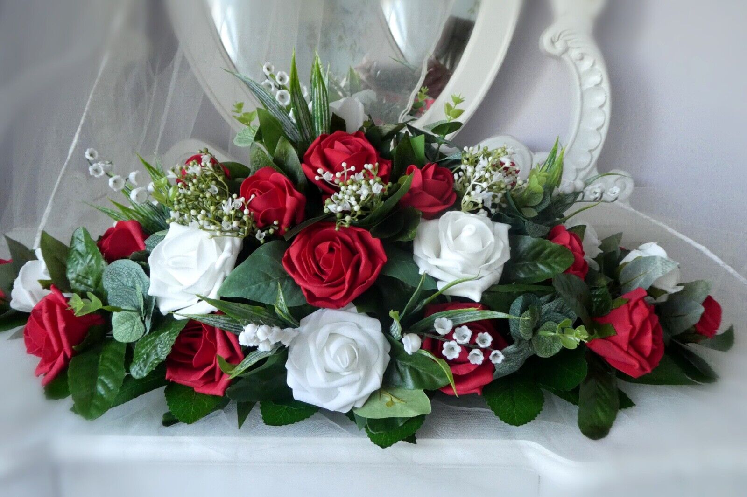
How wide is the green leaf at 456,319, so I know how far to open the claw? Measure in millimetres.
about 13 mm
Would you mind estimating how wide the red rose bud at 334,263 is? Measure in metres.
about 0.078 m
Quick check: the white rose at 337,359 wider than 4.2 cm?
yes
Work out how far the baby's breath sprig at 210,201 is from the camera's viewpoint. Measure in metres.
about 0.436 m
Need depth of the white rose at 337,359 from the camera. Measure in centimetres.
about 40.5 cm
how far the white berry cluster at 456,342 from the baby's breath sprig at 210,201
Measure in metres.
about 0.226 m
